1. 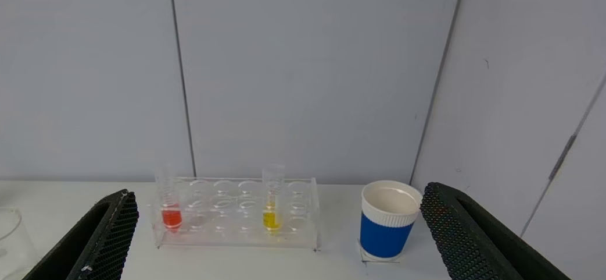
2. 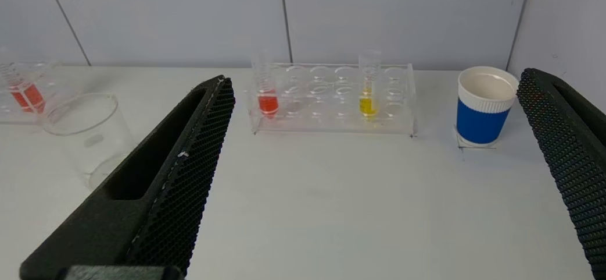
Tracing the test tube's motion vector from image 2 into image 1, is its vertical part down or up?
Down.

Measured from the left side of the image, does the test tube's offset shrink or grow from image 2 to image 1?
Shrink.

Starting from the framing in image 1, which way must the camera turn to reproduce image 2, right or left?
Left.

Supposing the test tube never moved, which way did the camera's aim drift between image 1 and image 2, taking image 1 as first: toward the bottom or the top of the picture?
The bottom.

